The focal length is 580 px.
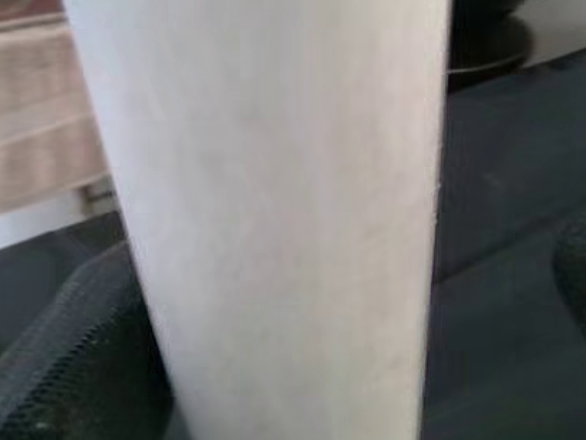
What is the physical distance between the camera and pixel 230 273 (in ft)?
0.196

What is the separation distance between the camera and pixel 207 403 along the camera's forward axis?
72 millimetres

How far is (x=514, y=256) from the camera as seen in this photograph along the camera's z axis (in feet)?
1.148

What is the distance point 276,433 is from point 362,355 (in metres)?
0.015

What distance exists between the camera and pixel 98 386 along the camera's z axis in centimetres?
6.5

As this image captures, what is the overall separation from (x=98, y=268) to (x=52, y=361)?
0.057ft

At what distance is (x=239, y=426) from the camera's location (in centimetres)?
7.2

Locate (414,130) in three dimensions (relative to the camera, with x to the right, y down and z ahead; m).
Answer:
(0.012, -0.009, 0.056)

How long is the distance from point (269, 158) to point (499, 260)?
32.1 centimetres

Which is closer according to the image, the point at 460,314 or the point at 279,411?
the point at 279,411

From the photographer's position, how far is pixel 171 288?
6.4 cm

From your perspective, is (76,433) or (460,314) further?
(460,314)

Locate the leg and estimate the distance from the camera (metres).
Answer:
[276, 163], 0.053 metres

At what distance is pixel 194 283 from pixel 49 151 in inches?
27.24

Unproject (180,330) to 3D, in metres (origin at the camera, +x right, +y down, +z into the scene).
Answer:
(-0.012, 0.012, 0.066)

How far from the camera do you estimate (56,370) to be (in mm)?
63

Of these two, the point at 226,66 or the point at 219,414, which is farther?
the point at 219,414

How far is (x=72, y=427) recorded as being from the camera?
6.4cm
